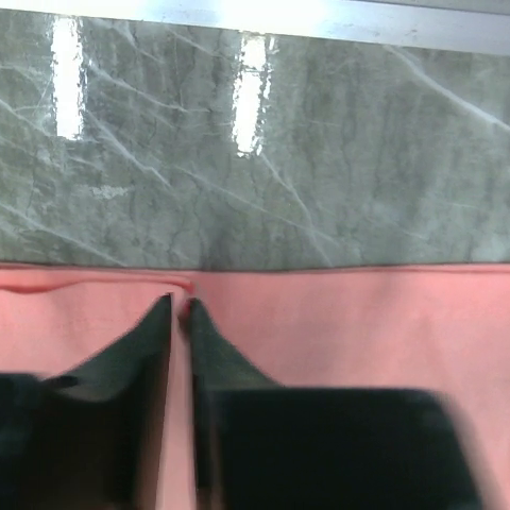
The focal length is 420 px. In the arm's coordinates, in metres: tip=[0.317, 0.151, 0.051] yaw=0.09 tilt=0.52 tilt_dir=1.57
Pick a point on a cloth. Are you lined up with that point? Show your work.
Cloth: at (452, 329)
Going straight down, the gripper lands at: (180, 264)
Error right in the image: about 0.131 m
Error up in the image: about -0.034 m
Image right, in the arm's axes = (cos(yaw), sin(yaw)) = (cos(0.09), sin(0.09)) = (0.996, 0.090)
Image up, in the arm's axes = (-sin(yaw), cos(yaw)) = (-0.090, 0.996)
Move = error right * image right + error up * image up = 0.131 * (0.996, 0.090) + (-0.034) * (-0.090, 0.996) = (0.134, -0.022) m
New position = tip + move = (0.317, 0.151) + (0.134, -0.022) = (0.451, 0.129) m
Length of the move = sqrt(0.134^2 + (-0.022)^2) = 0.136 m
Lined up (within 0.02 m)? 0.136 >= 0.02, so no
